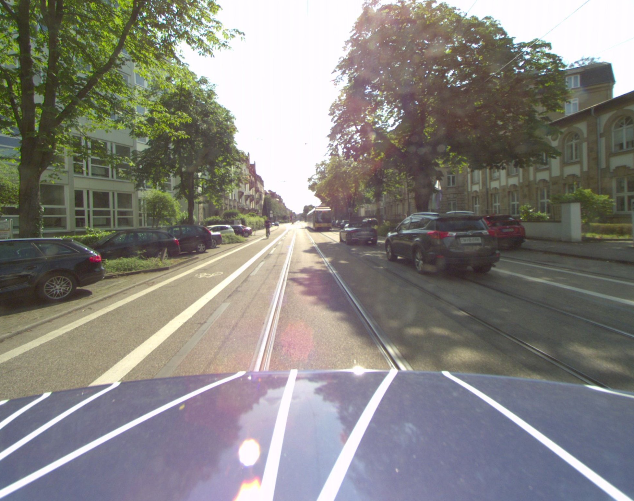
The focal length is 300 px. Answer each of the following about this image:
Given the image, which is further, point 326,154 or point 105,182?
point 326,154

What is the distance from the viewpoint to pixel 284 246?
19378 mm

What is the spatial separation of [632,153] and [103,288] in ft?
87.0

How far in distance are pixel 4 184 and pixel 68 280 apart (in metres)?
11.0

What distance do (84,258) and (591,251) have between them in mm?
17245

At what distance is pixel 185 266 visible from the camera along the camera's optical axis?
11.4 metres

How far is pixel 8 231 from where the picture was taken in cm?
1164

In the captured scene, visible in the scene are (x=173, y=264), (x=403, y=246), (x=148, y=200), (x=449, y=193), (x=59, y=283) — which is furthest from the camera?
(x=449, y=193)

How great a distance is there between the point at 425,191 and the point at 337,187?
92.3 ft

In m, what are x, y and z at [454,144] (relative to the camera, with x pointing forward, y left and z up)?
(15.89, -7.25, 5.68)

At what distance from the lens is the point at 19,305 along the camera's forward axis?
551 cm

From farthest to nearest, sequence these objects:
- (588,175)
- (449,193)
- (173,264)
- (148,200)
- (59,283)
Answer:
(449,193) > (148,200) > (588,175) > (173,264) > (59,283)

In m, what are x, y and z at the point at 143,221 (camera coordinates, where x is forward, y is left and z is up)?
(27.19, 16.95, 2.83)

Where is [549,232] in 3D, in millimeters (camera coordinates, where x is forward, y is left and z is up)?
(16179, -11837, 981)

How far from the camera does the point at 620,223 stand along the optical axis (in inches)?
744

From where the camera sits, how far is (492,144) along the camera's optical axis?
1670 centimetres

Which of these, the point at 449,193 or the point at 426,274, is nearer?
the point at 426,274

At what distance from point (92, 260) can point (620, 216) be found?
26119 millimetres

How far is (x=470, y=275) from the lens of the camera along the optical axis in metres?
8.75

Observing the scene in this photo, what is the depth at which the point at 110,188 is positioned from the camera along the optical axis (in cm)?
2047

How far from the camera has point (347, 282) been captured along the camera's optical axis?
797cm

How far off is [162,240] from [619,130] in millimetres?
26170
